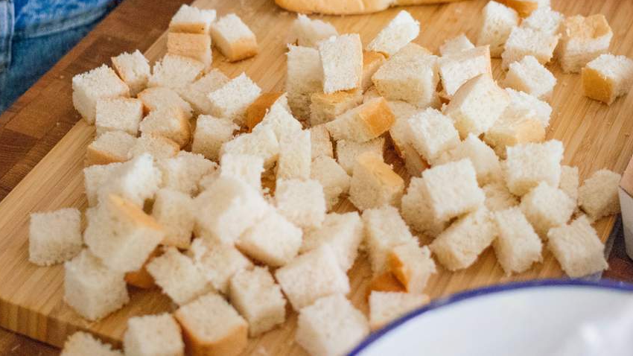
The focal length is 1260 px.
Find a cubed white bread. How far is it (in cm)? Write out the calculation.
Position in the image: (312, 277)
Opposite edges: (281, 287), (342, 268)
Size in pixels = √((342 - 281)² + (287 - 268)²) = 64 px
True size ≈ 2.6 cm
Depth = focal length × true size / size in pixels = 1260 × 2.6 / 64 = 51.2 cm
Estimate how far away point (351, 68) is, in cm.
60.3
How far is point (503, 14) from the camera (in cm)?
65.8
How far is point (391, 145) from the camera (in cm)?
60.1
